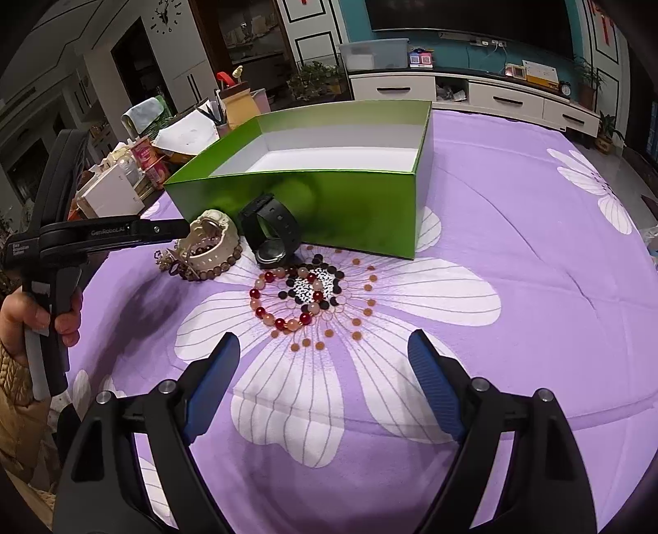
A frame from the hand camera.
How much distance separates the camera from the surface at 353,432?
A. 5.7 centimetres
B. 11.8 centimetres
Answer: B. 11.8 centimetres
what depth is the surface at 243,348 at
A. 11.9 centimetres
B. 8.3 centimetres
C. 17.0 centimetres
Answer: C. 17.0 centimetres
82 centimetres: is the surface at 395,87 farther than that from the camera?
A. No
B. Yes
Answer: B. Yes
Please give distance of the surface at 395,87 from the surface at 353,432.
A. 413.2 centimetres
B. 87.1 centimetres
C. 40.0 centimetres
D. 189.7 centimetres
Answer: D. 189.7 centimetres
